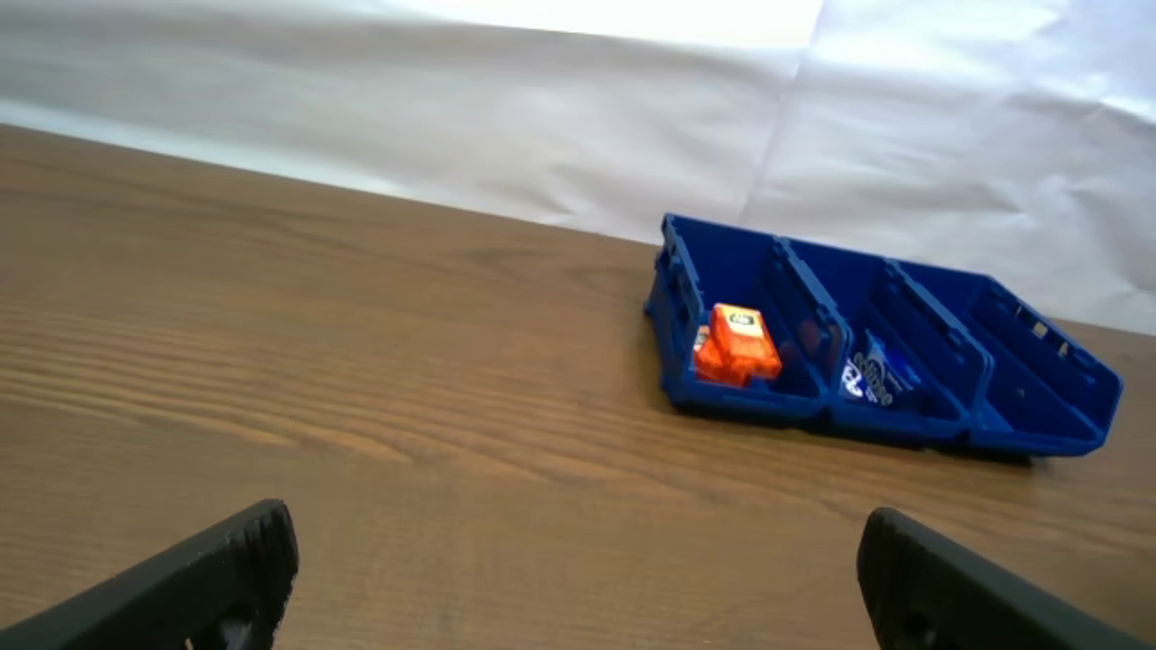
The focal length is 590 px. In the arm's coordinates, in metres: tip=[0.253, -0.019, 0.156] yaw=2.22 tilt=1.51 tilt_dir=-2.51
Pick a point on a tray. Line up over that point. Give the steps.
Tray: pixel (741, 401)
Where the gripper would land: below the picture
Gap right in the picture ≈ 0.130 m
Gap up in the picture ≈ 0.244 m
Picture right, in the arm's axes = (cos(yaw), sin(yaw)) = (cos(2.22), sin(2.22)) = (-0.605, 0.797)
Picture up, in the arm's axes = (-sin(yaw), cos(yaw)) = (-0.797, -0.605)
Move = gap right · picture right + gap up · picture up = 0.130 · (-0.605, 0.797) + 0.244 · (-0.797, -0.605) = (-0.273, -0.044) m
Target = tip + move = (0.253, -0.019) + (-0.273, -0.044) = (-0.020, -0.063) m
Distance to move = √((-0.273)² + (-0.044)²) = 0.277 m
Lined up before the move (within 0.02 m)? 0.277 ≥ 0.02, so no
